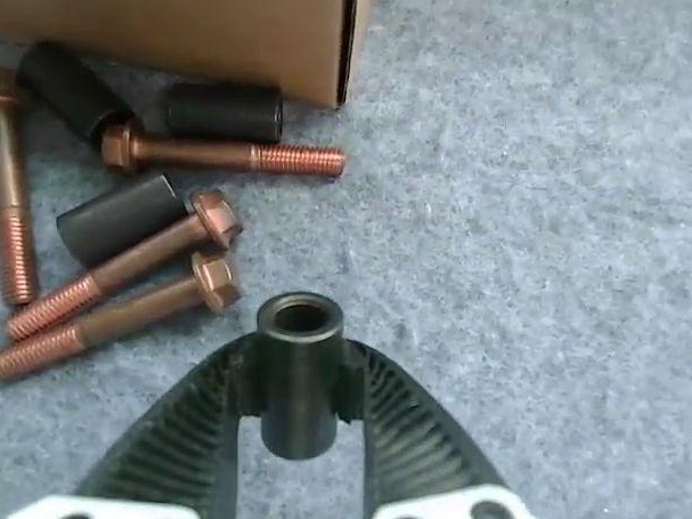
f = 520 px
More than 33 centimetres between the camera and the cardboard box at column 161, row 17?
No
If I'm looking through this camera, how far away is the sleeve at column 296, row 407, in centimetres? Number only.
11.2
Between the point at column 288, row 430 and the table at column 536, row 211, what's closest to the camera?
point at column 288, row 430
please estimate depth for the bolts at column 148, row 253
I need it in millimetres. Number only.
154
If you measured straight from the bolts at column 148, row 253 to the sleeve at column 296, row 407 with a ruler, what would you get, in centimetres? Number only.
7.2
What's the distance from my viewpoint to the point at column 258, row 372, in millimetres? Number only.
114
